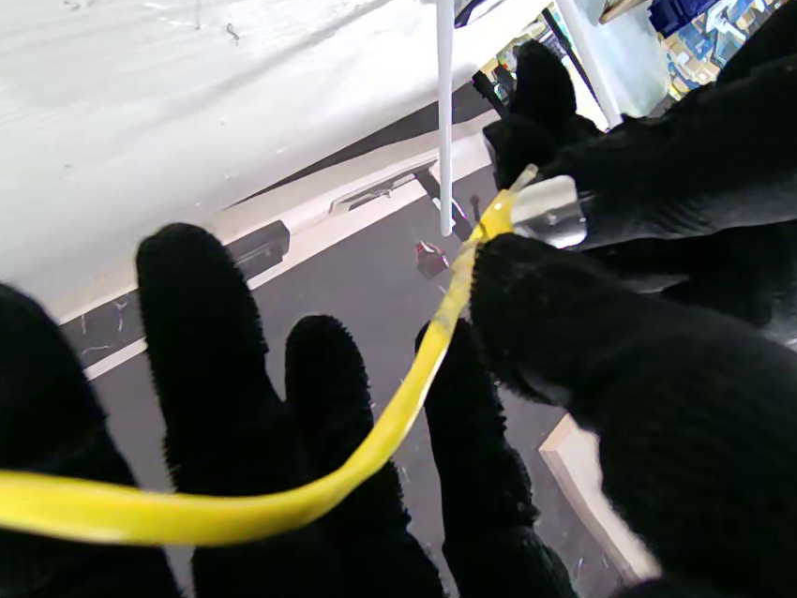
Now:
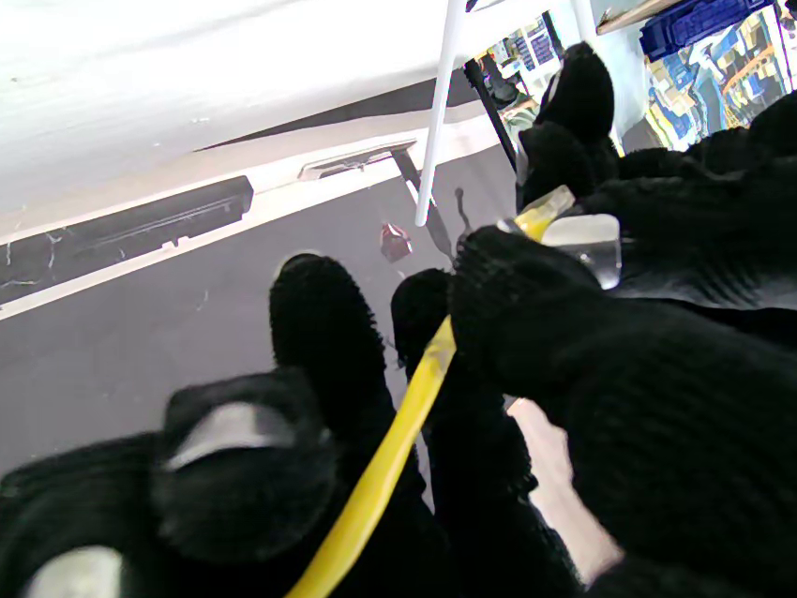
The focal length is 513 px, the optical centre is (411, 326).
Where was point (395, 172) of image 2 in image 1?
[420, 193]
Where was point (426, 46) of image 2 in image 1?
[428, 68]
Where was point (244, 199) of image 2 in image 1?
[282, 241]
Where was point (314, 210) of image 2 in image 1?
[348, 241]
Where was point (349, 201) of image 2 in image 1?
[380, 228]
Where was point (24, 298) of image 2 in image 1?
[102, 361]
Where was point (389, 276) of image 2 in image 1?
[430, 292]
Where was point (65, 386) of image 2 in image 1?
[146, 437]
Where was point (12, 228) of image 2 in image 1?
[84, 300]
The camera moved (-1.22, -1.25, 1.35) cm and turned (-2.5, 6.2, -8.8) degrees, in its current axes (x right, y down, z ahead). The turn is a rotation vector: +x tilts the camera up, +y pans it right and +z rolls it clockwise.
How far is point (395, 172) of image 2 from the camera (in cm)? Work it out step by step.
In image 1: (420, 193)
Lens distortion: small
Corrected for the turn = (420, 193) rotated by (2.5, -6.2, 8.8) degrees = (387, 167)
Disparity in x = 387 - 395 = -8 px, too small to triangulate
Depth ≈ 80.8 cm
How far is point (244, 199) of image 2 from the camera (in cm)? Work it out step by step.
In image 1: (282, 241)
Lens distortion: small
Corrected for the turn = (282, 241) rotated by (2.5, -6.2, 8.8) degrees = (237, 191)
Disparity in y = 191 - 199 = -8 px, too small to triangulate
Depth ≈ 62.4 cm
